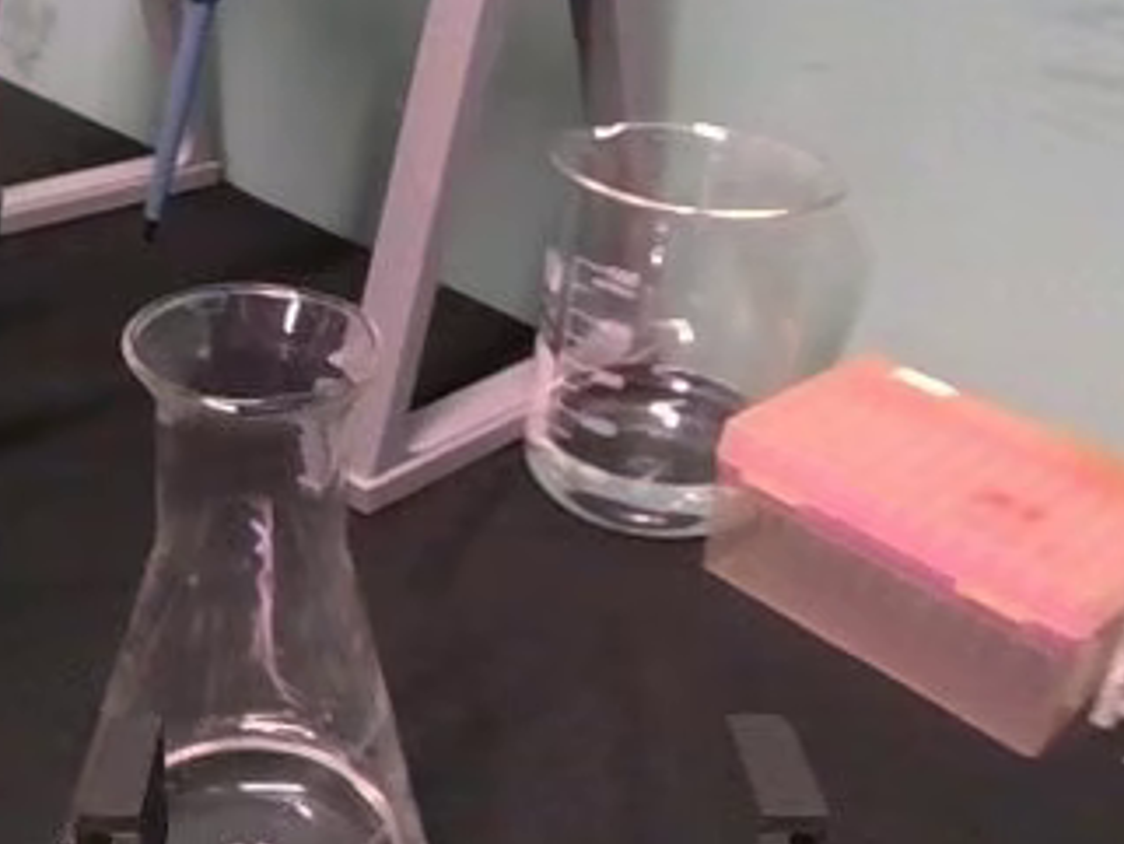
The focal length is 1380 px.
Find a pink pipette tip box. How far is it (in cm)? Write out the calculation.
Location: (943, 537)
Endpoints: (719, 454), (1118, 625)
Span in pixels = √((1118 − 719)² + (625 − 454)²) = 434 px
Actual span ≈ 11.6 cm
Distance = focal length × actual span / span in pixels = 1380 × 11.6 / 434 = 36.9 cm
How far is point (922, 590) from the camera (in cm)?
37.9
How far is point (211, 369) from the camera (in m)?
0.25
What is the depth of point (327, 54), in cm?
65.6
